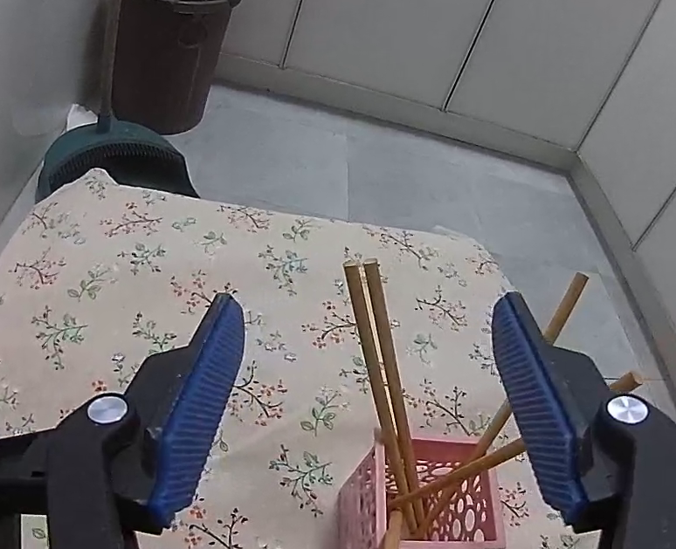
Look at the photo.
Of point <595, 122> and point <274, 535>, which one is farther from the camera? Point <595, 122>.
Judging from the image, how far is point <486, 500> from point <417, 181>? 93.7 centimetres.
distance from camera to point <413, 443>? 31.8 centimetres.
